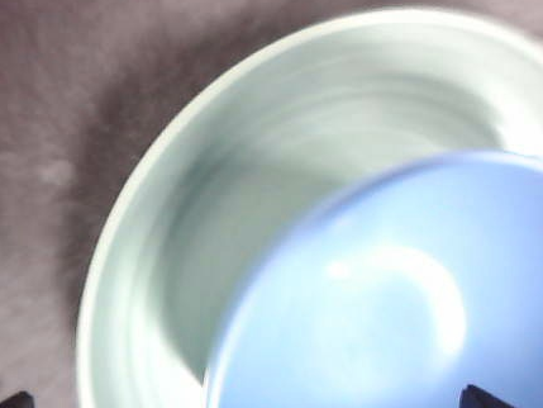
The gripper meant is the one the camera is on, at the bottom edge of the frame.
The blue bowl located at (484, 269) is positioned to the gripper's right.
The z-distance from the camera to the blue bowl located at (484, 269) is 19.5 centimetres.
